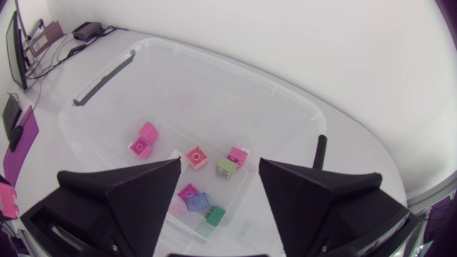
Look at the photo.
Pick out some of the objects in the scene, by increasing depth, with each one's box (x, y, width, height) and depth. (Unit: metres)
blue translucent toy block: [186, 193, 25, 19]; 0.221 m
pink toy block: [178, 183, 21, 19]; 0.242 m
clear plastic bin: [59, 38, 267, 201]; 0.251 m
light green toy block: [216, 157, 21, 21]; 0.263 m
pink toy block: [227, 147, 21, 21]; 0.279 m
pink toy block: [129, 136, 23, 23]; 0.281 m
pink toy block: [185, 146, 24, 24]; 0.282 m
pink toy block: [139, 122, 19, 22]; 0.285 m

